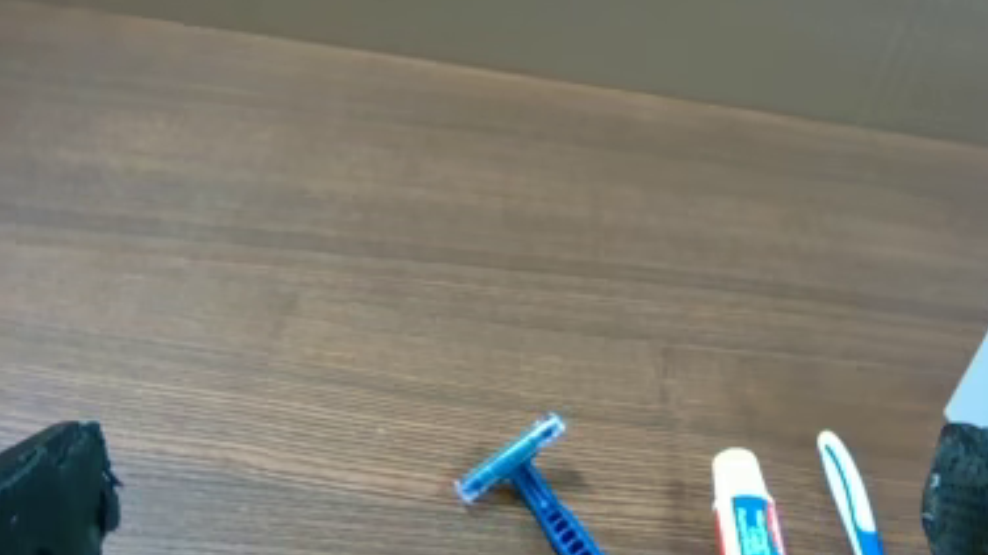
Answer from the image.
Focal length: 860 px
The lateral shift required before the jaws line up with the toothbrush at pixel (844, 480) is 5 inches right.
Along the tool axis, the toothbrush at pixel (844, 480) sits beyond the tool tip by 6 inches.
Aligning the fingers with the toothbrush at pixel (844, 480), as seen in the wrist camera, takes a vertical move of 7 inches down.
